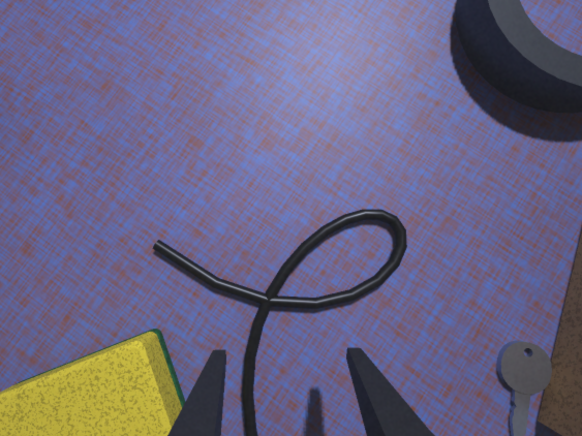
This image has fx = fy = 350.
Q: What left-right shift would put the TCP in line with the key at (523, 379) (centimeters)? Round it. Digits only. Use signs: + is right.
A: +11
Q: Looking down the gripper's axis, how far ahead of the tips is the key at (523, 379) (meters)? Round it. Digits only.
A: 0.02
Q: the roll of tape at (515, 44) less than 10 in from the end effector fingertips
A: yes
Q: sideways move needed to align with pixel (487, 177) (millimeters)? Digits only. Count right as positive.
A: +103
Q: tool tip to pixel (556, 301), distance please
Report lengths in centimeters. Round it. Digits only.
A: 14
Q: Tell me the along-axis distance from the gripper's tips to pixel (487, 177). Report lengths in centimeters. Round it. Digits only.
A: 7
